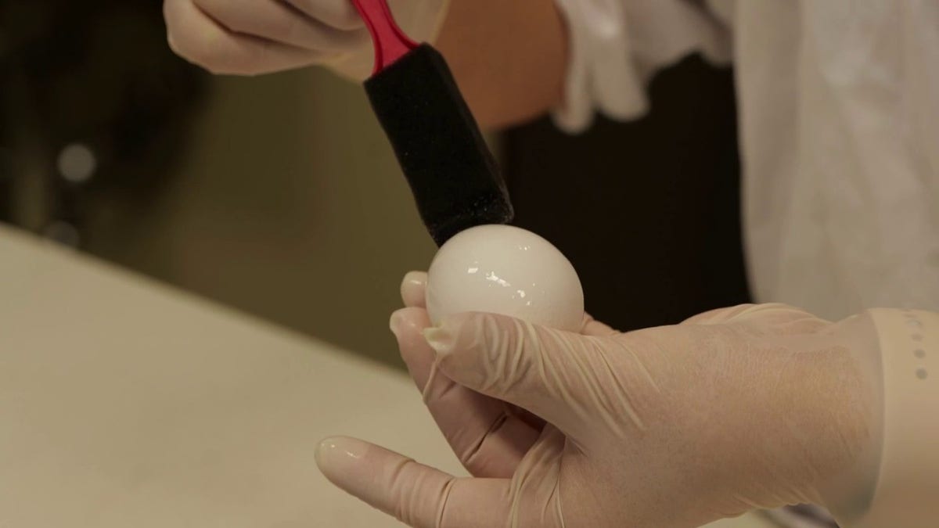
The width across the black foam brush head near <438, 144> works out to 1.1 inches.
